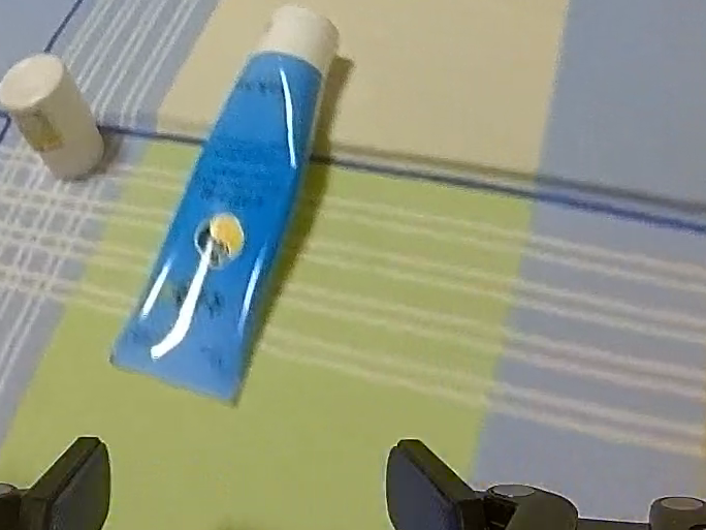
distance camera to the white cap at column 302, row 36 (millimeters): 267
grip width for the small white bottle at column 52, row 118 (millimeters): 26
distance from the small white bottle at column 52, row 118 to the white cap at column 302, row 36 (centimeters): 9.5
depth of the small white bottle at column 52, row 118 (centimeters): 27.2
